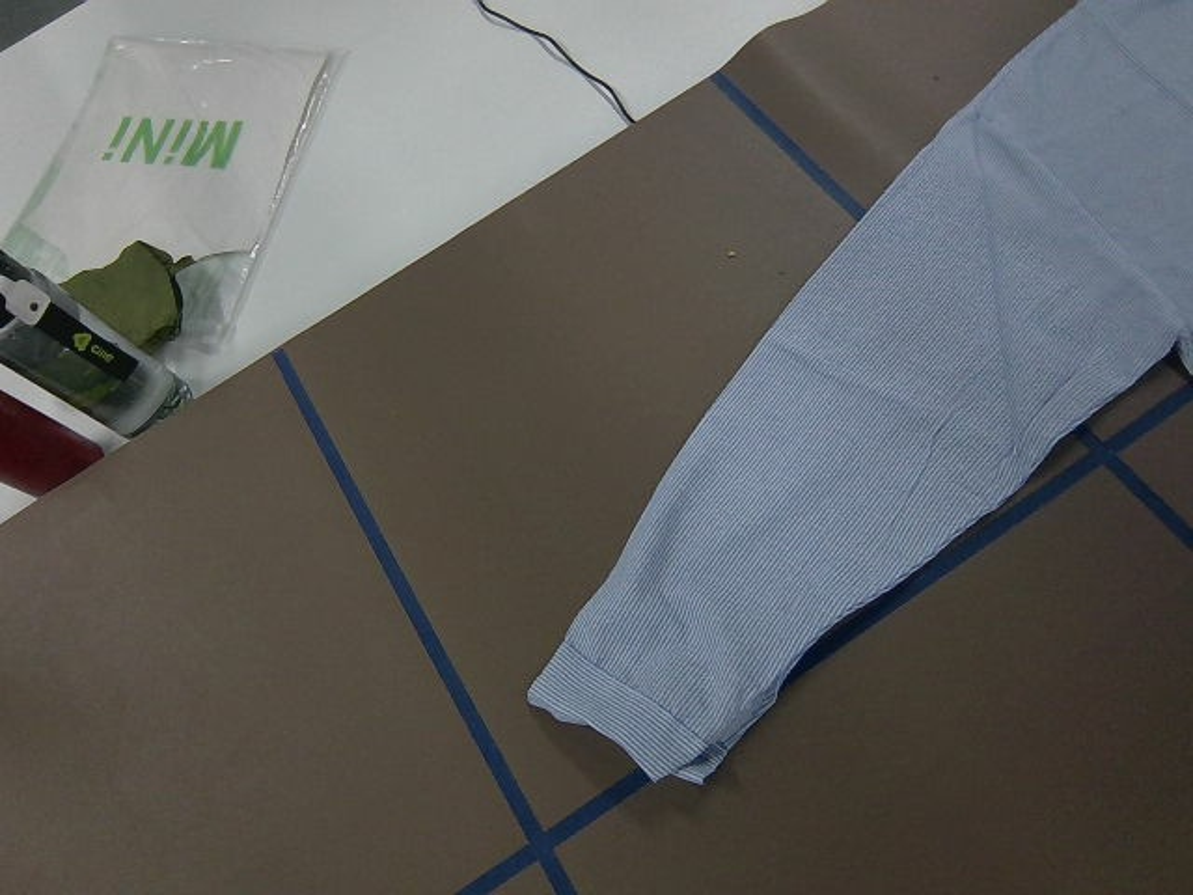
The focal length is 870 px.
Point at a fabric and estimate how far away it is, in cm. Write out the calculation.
Pixel: (1013, 280)
Opposite edges: (802, 291), (1003, 498)
Size in the image = sqrt((1003 - 802)^2 + (498 - 291)^2) = 289 px
Actual size ≈ 18.6 cm
Distance from the camera = focal length * actual size / size in the image = 870 * 18.6 / 289 = 56.0 cm
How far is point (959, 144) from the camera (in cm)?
61.5
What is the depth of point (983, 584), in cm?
50.1
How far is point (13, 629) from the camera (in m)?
0.60
